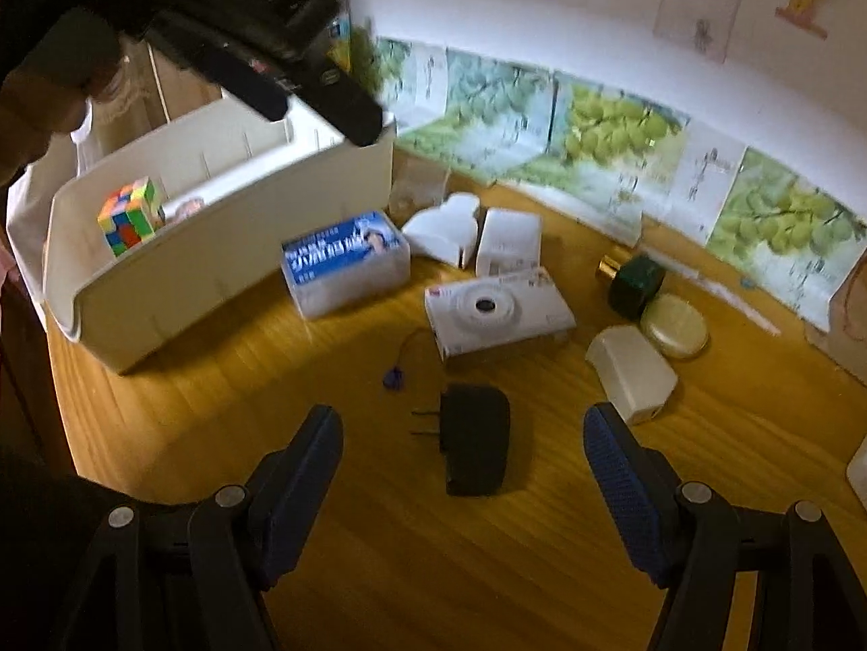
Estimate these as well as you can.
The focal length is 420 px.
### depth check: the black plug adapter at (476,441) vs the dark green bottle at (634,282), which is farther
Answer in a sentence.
Seen from the camera, of the black plug adapter at (476,441) and the dark green bottle at (634,282) the further one is the dark green bottle.

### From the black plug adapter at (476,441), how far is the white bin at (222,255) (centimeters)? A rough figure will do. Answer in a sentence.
The white bin at (222,255) lies at a distance from the black plug adapter at (476,441) of about 21 centimeters.

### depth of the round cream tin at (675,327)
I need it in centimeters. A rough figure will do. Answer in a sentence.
The depth of the round cream tin at (675,327) is 26 centimeters.

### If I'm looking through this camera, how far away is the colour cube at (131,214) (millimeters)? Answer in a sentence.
The z-distance from the camera to the colour cube at (131,214) is 290 millimeters.

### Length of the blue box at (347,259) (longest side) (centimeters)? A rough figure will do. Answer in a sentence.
The estimate for the length of the blue box at (347,259) is 9 centimeters.

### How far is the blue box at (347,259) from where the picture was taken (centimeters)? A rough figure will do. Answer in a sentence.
Relative to the camera, the blue box at (347,259) sits at a depth of 27 centimeters.

